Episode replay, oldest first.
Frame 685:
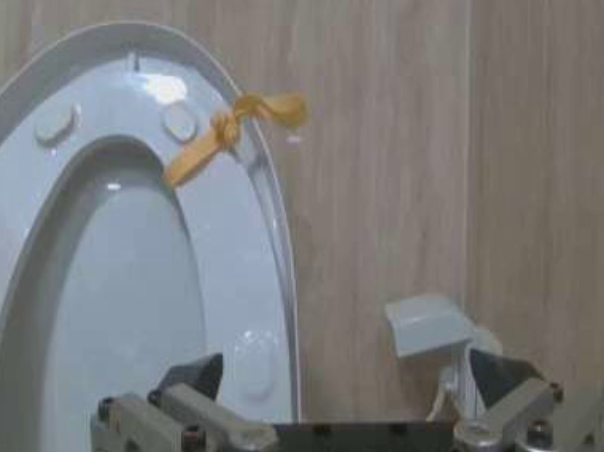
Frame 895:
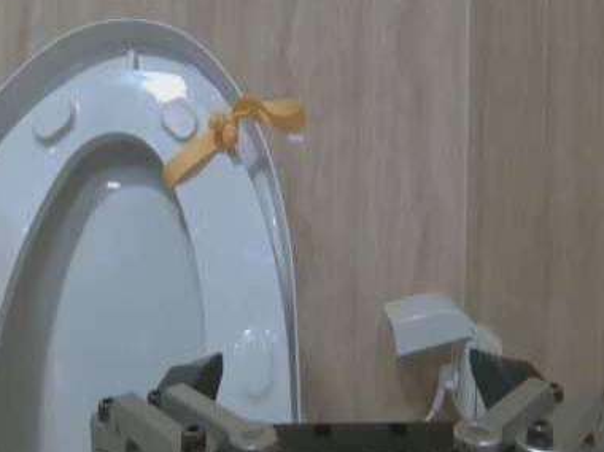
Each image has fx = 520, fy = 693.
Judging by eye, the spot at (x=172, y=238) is 55.6cm from the camera.
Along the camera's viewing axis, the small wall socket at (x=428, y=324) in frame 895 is 71.5cm out.
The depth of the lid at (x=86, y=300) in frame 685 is 55.3cm.
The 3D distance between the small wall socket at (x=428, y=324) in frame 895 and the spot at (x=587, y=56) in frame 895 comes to 33.7cm.
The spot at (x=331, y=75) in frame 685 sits 83.0cm from the camera.
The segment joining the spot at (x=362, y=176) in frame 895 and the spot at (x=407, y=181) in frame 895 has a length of 7.4cm.
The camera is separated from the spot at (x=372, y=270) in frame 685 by 83.7cm.
